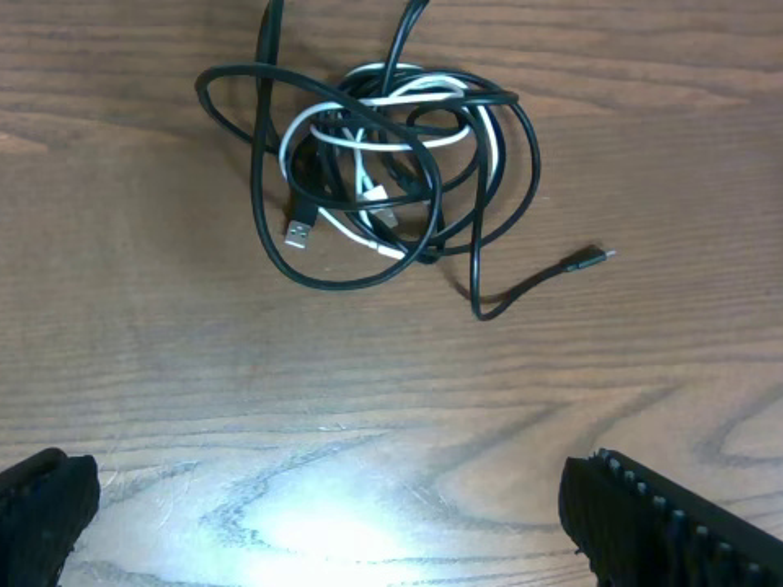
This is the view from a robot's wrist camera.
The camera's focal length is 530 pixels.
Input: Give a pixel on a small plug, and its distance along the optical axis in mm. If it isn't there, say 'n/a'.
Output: (597, 256), 323 mm
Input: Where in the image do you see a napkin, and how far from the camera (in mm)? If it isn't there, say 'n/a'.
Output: n/a
